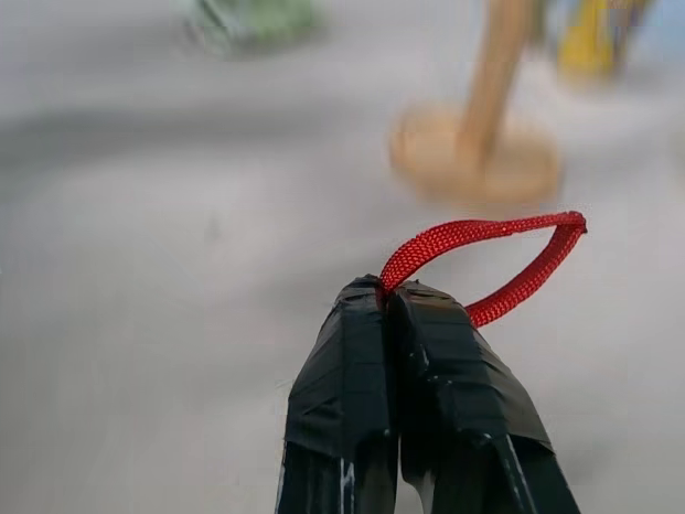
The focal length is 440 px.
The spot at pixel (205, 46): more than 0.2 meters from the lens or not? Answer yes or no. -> yes
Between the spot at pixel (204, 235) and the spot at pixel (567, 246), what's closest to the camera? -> the spot at pixel (567, 246)
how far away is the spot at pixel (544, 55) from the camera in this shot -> 0.448 meters
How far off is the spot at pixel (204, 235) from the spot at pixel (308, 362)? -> 0.191 meters
